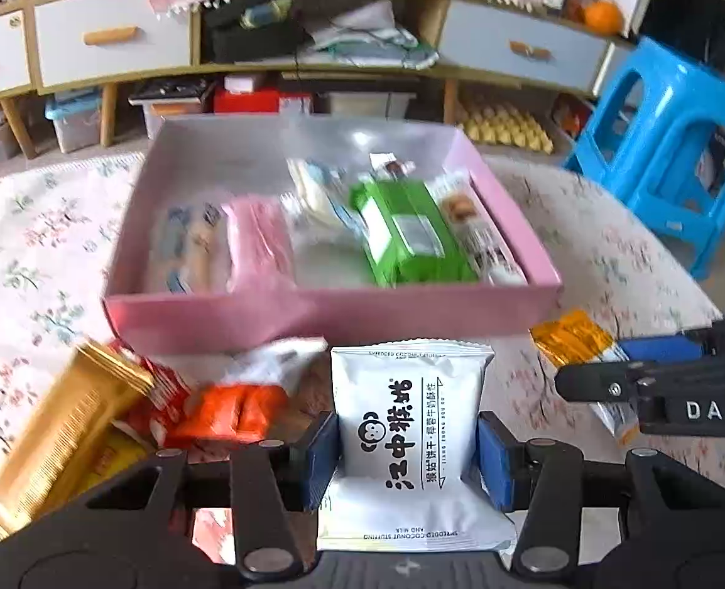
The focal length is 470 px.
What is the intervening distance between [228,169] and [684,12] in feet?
4.400

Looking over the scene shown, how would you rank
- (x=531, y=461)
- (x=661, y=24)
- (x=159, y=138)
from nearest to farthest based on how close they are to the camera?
(x=531, y=461) < (x=159, y=138) < (x=661, y=24)

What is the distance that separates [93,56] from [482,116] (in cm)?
101.6

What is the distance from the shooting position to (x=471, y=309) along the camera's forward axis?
9.95 inches

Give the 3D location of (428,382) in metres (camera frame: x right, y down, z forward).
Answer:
(0.020, 0.027, 0.144)

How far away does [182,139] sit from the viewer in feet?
1.105

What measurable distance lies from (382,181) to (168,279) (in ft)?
0.483

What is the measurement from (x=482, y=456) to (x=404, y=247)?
14.7cm

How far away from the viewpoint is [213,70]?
902mm

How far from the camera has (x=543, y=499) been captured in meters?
0.073

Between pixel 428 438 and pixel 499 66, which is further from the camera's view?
pixel 499 66

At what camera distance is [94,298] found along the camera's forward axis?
0.828 feet

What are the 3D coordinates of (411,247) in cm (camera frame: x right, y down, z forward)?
(2.6, -2.5, 25.3)

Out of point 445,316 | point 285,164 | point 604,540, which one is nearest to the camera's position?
point 604,540

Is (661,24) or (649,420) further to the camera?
(661,24)

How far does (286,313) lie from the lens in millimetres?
227

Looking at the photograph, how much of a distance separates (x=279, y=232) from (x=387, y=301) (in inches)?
3.23

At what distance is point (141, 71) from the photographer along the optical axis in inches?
33.54

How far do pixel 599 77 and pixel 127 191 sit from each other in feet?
4.008

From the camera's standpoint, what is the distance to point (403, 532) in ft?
0.414

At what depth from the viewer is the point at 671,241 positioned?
0.907 metres

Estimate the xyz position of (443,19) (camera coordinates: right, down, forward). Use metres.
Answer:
(0.168, -0.622, 0.910)

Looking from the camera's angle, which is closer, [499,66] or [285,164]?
[285,164]
